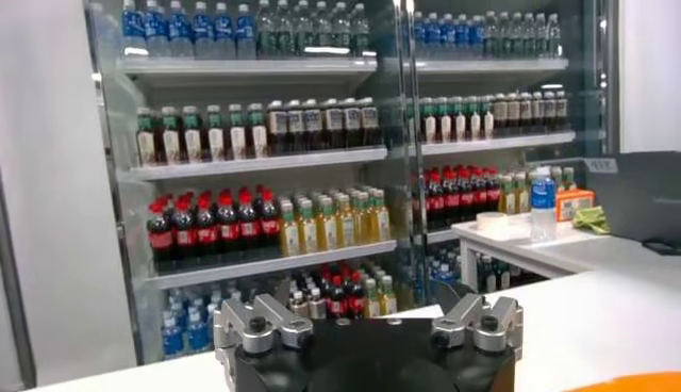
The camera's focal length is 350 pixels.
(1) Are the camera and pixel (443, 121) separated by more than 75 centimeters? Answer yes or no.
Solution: Yes.
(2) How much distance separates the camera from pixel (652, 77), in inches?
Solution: Estimated at 94.0 inches.
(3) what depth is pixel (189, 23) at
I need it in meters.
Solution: The depth is 1.182 meters.
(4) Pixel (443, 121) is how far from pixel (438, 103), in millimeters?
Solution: About 75 millimeters apart.
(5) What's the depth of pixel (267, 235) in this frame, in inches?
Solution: 48.6 inches from the camera.
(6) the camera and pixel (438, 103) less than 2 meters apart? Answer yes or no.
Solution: Yes.
